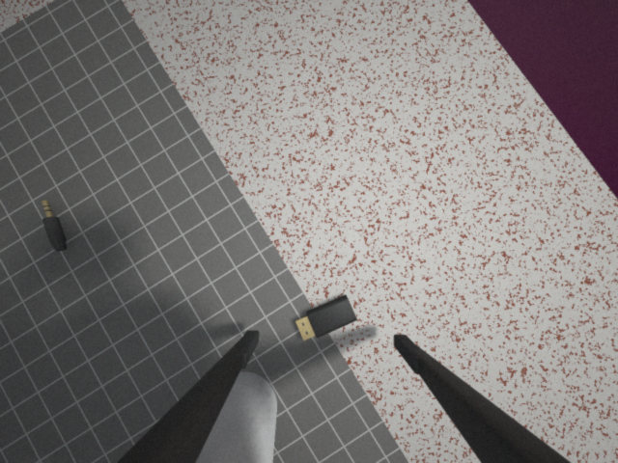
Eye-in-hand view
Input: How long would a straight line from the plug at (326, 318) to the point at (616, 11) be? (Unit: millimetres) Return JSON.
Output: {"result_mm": 2099}
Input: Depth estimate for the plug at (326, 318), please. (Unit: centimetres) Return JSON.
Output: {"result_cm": 15}
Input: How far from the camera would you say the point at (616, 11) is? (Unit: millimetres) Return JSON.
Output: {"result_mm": 1100}
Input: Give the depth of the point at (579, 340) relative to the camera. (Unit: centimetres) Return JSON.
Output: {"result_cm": 16}
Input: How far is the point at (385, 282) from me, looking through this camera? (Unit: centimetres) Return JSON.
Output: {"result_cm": 16}
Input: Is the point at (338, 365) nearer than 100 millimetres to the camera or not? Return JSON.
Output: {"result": false}
